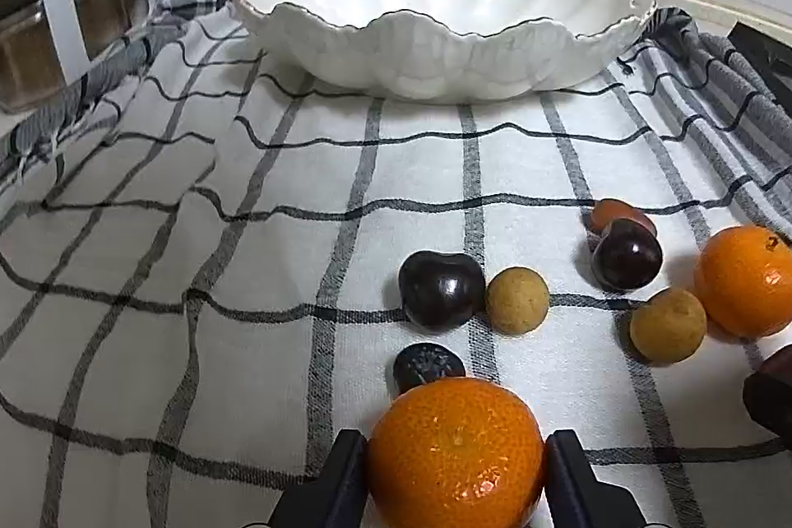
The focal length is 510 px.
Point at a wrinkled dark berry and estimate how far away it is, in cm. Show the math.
Position in the image: (418, 364)
Opposite edges: (393, 372), (455, 355)
Size in the image = √((455 − 393)² + (372 − 355)²) = 64 px
Physical size ≈ 2.0 cm
Distance = focal length × physical size ÷ size in the image = 510 × 2.0 ÷ 64 = 15.9 cm
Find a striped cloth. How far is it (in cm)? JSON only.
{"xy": [125, 331], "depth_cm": 16.6}
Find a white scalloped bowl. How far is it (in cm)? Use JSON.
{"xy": [454, 38], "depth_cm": 20.9}
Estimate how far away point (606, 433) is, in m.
0.154
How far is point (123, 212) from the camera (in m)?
0.211
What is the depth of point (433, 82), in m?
0.245
